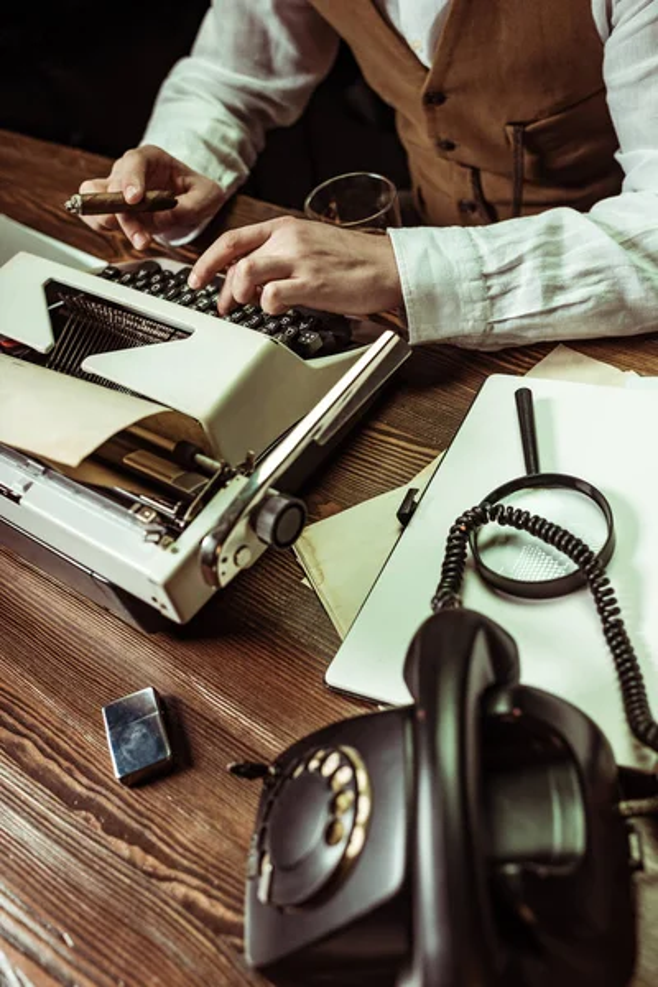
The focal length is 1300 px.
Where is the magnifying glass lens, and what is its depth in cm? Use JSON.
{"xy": [532, 548], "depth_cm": 90.7}
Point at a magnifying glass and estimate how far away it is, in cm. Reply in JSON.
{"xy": [551, 504], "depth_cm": 92.9}
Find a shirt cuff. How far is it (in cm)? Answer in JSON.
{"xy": [441, 285], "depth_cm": 104.6}
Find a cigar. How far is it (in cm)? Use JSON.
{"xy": [119, 203], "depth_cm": 117.4}
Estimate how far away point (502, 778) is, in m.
0.72
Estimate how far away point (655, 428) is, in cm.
95.4
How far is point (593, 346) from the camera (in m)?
1.06
